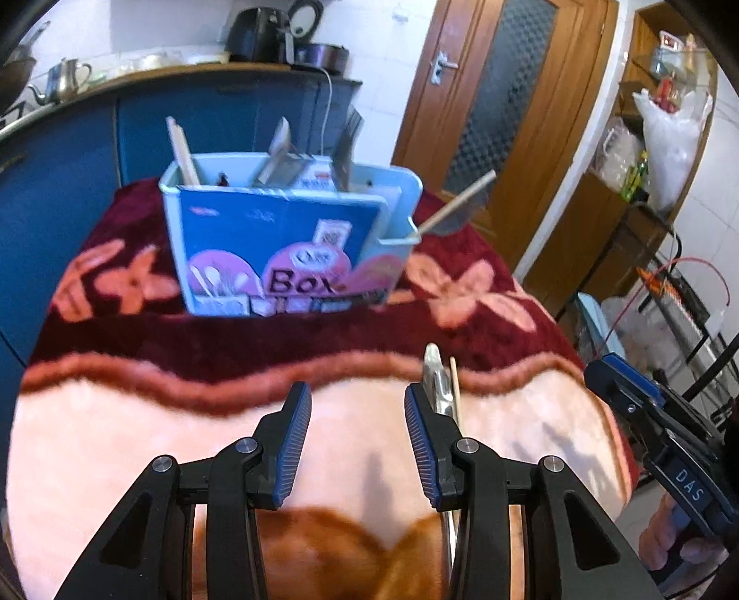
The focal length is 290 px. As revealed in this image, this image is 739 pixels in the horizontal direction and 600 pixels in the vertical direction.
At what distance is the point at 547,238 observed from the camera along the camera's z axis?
127.5 cm

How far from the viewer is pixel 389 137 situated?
1.347m

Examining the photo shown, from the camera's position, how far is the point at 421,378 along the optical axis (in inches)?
8.45

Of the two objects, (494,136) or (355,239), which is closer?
(355,239)

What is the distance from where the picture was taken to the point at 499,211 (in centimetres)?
139.2

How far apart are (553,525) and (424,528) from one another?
4.81 inches

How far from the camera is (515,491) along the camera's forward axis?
6.1 centimetres

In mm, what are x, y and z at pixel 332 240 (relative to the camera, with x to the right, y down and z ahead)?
(-23, -38, 183)

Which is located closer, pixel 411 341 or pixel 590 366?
pixel 590 366

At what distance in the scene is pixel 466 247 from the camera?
0.393 meters

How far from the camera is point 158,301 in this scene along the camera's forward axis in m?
0.219

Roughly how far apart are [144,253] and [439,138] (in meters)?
1.390

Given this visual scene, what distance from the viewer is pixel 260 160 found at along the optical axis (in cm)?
19.1

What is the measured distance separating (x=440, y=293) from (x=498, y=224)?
1.323m

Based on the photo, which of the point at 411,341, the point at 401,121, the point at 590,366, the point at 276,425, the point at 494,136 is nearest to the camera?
the point at 276,425

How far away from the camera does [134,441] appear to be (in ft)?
0.400

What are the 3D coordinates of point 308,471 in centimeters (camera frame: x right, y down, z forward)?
(-3.5, 10.0, 14.6)

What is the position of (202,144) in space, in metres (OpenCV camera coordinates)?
(-0.413, -0.399, 0.571)

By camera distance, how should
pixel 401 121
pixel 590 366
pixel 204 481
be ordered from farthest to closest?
pixel 401 121, pixel 590 366, pixel 204 481

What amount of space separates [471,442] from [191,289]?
20.2 cm

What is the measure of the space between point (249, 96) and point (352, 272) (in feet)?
2.525

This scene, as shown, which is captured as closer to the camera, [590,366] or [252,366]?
[590,366]

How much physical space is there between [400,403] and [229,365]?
4.82 inches
